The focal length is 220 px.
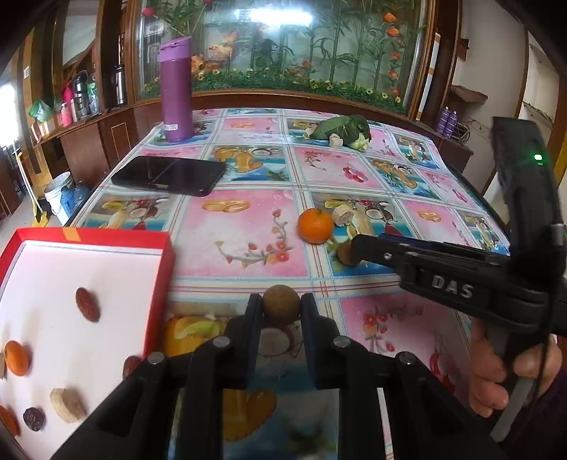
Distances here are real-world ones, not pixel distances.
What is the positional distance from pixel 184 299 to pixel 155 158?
0.249m

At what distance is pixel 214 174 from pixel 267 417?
26.8 centimetres

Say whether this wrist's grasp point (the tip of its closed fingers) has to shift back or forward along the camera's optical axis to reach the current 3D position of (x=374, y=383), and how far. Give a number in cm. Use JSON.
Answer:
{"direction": "back", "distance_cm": 7.5}

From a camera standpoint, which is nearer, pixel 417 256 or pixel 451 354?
pixel 417 256

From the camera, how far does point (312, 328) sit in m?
0.088

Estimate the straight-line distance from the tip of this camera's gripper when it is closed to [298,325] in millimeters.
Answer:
36

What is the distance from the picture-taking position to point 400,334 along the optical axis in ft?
0.492

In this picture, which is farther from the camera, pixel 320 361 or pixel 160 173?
pixel 160 173

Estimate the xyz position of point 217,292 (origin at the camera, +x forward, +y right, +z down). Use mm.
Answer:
(165, -50, 38)

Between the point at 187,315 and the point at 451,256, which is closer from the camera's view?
the point at 451,256

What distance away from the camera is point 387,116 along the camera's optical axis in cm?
106.4

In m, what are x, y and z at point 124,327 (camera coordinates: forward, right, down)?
(0.124, -0.117, 0.063)

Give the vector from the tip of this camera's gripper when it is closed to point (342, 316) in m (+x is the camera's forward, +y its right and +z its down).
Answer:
(0.029, 0.049, 0.023)

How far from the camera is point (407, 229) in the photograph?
245mm

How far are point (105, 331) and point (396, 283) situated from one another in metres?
0.257

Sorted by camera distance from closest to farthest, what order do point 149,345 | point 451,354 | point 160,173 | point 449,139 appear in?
point 149,345 < point 451,354 < point 160,173 < point 449,139

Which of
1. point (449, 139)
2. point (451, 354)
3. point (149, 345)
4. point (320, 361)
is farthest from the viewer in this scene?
point (449, 139)

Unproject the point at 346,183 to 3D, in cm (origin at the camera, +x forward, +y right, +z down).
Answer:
(29.9, 9.6, -8.9)

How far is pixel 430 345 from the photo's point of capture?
142 millimetres

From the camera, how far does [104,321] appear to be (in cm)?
12.1

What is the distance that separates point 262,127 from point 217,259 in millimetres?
366

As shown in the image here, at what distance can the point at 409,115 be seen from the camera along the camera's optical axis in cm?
109.0

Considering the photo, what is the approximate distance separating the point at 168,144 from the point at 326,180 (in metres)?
0.315

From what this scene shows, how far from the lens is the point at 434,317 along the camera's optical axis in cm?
16.1

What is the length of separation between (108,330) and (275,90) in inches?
50.99

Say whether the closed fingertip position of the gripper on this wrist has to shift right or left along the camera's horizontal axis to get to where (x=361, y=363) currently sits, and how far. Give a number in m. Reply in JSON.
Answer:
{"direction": "right", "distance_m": 0.029}

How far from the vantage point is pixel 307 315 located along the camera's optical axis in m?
0.099
